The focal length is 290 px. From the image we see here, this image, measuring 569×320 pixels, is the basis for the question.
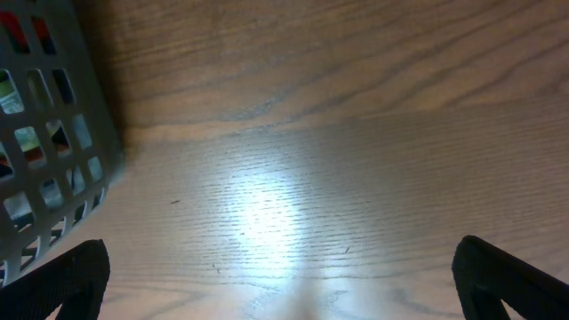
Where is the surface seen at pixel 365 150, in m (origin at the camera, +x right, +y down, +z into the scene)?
(0.073, -0.007, 0.252)

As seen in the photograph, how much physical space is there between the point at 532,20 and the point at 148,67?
0.302 meters

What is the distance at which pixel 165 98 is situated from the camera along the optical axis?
0.263 m

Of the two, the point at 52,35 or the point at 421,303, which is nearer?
the point at 52,35

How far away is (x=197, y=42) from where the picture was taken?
242mm

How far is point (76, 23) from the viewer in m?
0.244

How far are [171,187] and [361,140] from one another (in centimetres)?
19.2

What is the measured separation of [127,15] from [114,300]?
1.100 ft

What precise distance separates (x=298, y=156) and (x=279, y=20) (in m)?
0.114

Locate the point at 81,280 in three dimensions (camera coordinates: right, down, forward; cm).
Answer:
(-5.6, 3.4, 7.9)

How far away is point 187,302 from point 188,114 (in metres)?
0.230

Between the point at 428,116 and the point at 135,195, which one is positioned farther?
the point at 135,195

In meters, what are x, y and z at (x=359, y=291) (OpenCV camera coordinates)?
(0.082, 0.139, 0.302)

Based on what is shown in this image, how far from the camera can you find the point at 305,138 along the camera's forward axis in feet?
0.840

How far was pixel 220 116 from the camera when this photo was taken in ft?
0.855

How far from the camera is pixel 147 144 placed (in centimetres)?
28.1

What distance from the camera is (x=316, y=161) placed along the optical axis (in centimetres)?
26.2

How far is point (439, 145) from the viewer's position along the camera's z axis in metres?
0.241

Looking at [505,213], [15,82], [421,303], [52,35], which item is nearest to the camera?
[15,82]

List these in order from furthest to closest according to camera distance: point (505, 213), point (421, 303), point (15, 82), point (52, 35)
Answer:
1. point (421, 303)
2. point (505, 213)
3. point (52, 35)
4. point (15, 82)

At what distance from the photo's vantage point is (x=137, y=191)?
11.86 inches

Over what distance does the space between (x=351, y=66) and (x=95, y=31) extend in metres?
0.225
